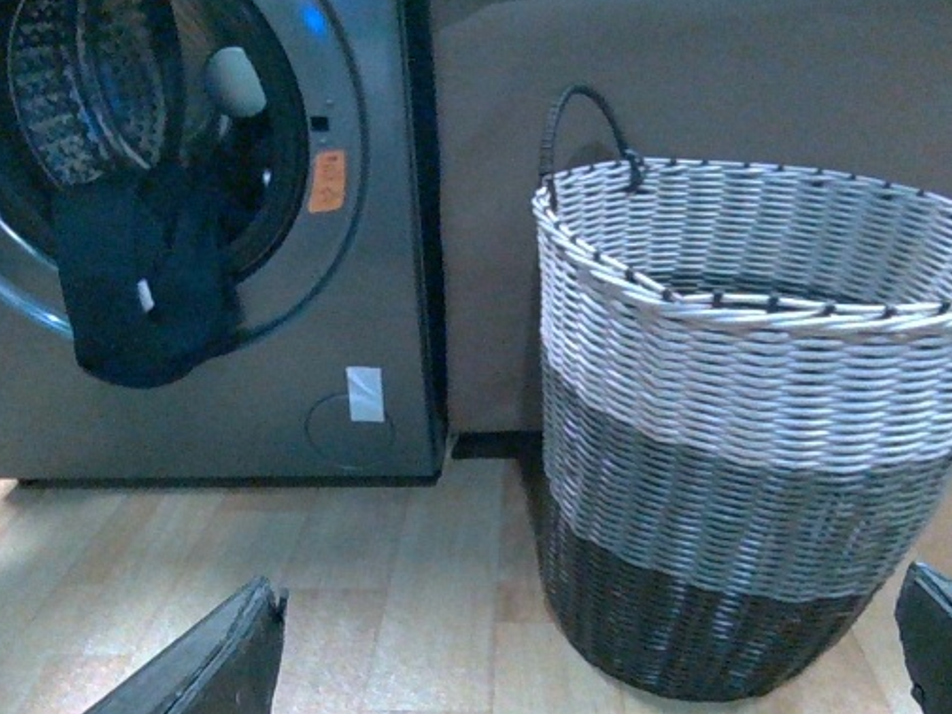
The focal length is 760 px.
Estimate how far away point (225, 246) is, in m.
0.835
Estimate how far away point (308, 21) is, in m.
0.719
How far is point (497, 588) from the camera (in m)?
0.878
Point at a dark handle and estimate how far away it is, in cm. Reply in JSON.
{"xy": [624, 148], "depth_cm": 77.3}
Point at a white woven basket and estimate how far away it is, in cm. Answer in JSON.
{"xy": [782, 346], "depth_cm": 51.4}
